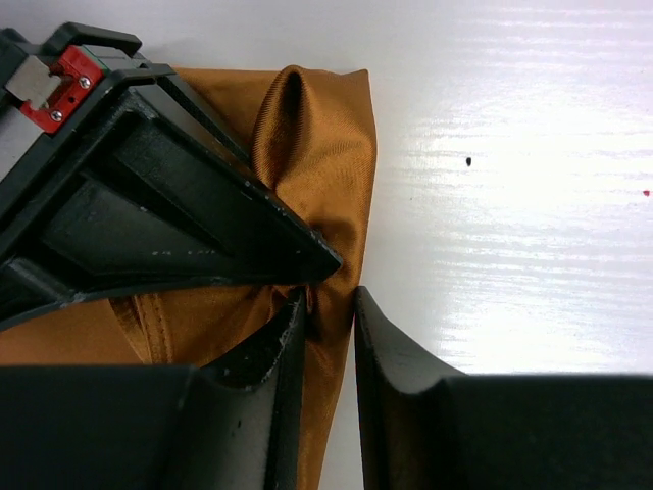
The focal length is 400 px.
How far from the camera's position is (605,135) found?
0.136m

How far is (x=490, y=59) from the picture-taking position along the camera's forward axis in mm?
140

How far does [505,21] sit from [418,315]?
0.357 feet

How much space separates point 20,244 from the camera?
0.332 ft

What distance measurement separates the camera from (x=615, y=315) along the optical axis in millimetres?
139

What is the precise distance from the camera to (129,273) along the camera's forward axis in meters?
0.115

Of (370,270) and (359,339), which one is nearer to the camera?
(359,339)

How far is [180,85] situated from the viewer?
132 mm

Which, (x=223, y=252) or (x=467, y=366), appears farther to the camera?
(x=467, y=366)

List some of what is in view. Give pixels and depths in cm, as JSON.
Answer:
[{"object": "napkin", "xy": [316, 142], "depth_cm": 13.8}]

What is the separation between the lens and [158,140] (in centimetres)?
10.1

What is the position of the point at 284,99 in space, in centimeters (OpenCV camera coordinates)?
(-1.7, -5.1, 13.8)

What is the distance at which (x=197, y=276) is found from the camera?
120 mm

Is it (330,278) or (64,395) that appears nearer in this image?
(64,395)

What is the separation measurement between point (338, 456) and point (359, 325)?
6.8cm

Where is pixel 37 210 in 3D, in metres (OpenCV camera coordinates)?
(-0.072, -0.009, 0.097)

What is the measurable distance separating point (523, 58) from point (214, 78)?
0.112 metres
